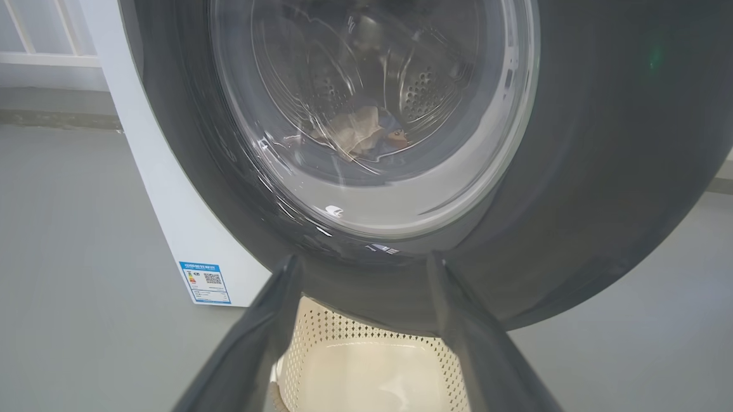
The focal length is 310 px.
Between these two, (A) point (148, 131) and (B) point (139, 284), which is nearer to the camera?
(A) point (148, 131)

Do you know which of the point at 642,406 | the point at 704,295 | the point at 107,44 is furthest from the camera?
the point at 704,295

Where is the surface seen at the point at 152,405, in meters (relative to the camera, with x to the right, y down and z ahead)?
(-0.310, 0.291, 0.442)

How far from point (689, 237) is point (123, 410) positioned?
1477 mm

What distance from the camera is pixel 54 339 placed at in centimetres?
50.5

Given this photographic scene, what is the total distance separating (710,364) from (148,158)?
3.463ft

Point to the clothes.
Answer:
(352, 127)

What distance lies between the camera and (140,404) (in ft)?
1.45

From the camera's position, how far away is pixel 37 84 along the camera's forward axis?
1126 mm

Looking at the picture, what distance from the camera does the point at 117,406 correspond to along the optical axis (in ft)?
1.43

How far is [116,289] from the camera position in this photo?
1.965 ft

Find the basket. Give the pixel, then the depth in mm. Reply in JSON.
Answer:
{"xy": [323, 329], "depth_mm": 528}

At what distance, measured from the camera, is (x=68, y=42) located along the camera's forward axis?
99.4 centimetres

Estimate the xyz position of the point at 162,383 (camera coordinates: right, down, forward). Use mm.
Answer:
(-313, 273, 471)

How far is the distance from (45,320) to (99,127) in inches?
32.63

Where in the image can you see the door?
(603, 175)

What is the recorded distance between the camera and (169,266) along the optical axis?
2.150 feet

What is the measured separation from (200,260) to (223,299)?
97 millimetres

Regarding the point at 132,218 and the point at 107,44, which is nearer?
the point at 107,44

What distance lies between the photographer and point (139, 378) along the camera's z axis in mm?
472
